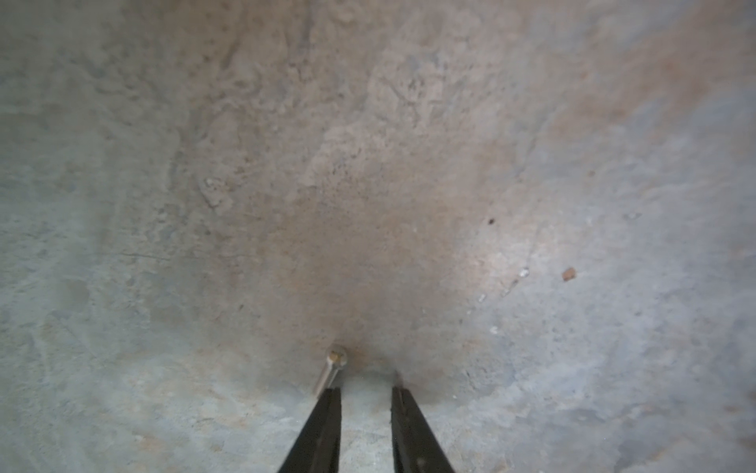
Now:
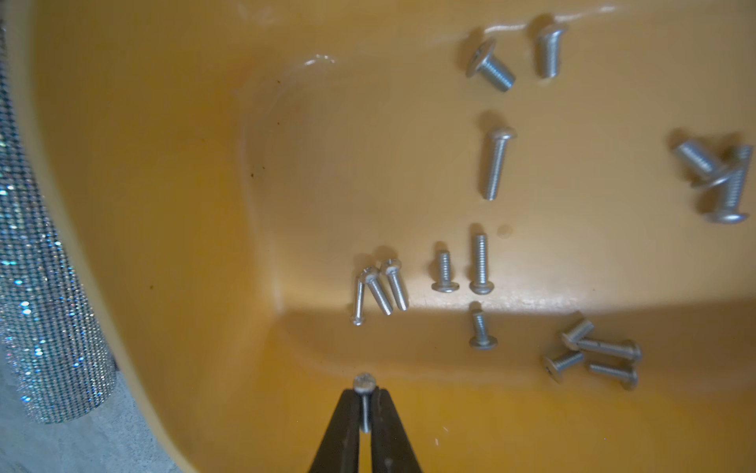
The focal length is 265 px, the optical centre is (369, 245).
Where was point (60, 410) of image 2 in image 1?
out of view
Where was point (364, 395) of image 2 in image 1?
moved
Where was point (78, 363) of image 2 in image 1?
out of view
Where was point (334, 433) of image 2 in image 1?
on the gripper
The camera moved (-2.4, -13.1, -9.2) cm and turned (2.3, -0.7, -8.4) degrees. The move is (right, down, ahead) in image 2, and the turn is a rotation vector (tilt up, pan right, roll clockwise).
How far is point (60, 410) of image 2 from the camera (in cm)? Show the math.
In image 1: out of view, so can't triangulate
Estimated depth ≈ 14.8 cm
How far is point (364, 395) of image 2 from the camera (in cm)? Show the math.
In image 1: it moved, so can't triangulate
Estimated depth ≈ 8.8 cm
